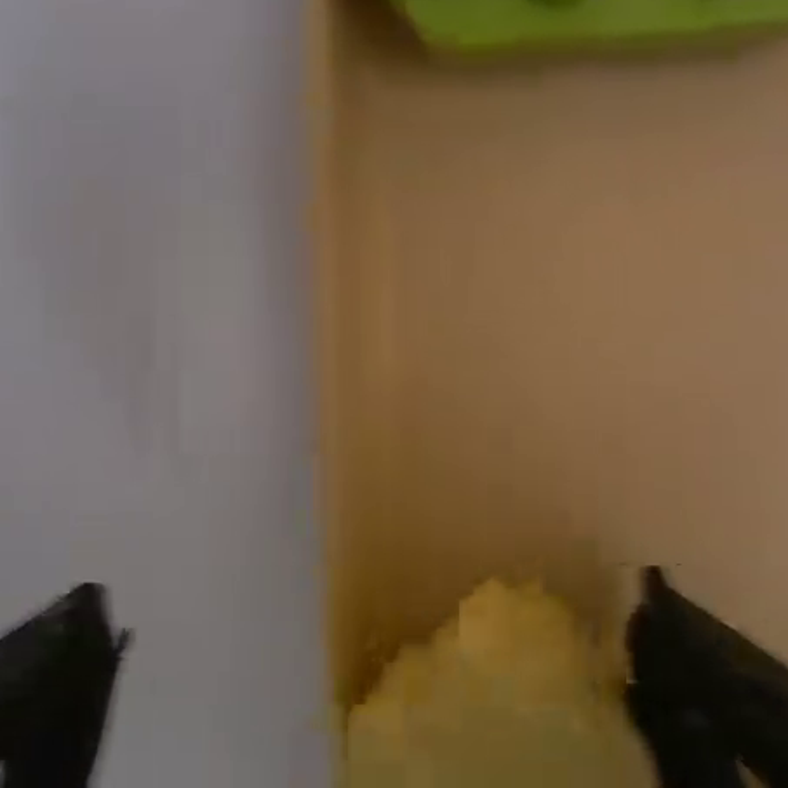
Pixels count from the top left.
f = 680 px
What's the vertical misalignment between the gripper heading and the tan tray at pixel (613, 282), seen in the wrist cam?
Up by 0.042 meters.
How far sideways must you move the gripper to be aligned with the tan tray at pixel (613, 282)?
Right by 0.035 meters.
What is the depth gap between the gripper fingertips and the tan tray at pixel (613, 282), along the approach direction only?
0.023 meters.
